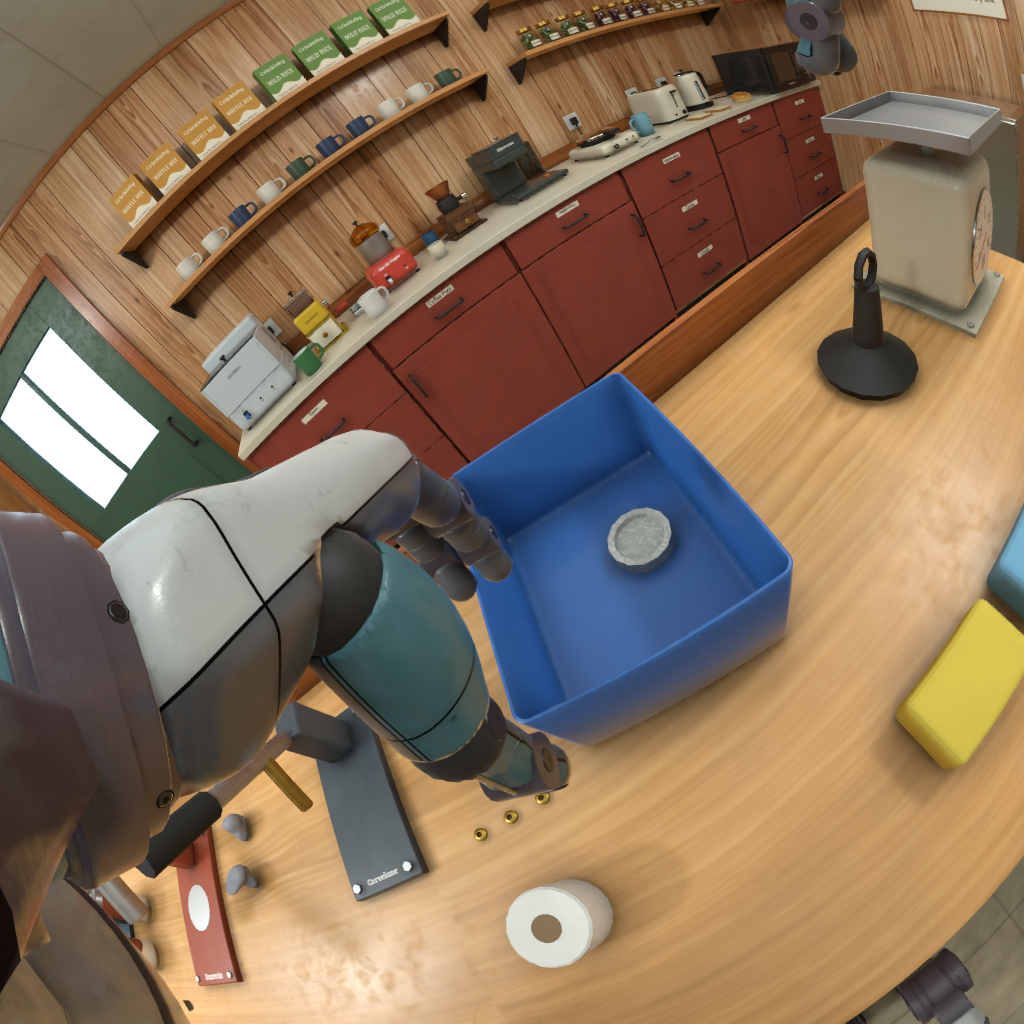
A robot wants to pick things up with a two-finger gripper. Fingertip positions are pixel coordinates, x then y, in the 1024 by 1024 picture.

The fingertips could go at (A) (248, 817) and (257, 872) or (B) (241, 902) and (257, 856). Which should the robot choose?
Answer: B

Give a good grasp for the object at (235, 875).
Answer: [[245, 853], [257, 909]]

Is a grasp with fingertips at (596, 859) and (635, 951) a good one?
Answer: No

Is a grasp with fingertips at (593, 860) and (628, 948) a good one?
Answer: No

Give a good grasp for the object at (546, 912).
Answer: [[538, 875], [591, 964]]

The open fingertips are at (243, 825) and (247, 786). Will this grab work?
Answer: No

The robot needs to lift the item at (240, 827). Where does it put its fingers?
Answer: [[241, 810], [246, 846]]

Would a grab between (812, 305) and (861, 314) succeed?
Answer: No

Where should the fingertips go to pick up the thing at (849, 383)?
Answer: [[846, 279], [880, 281]]

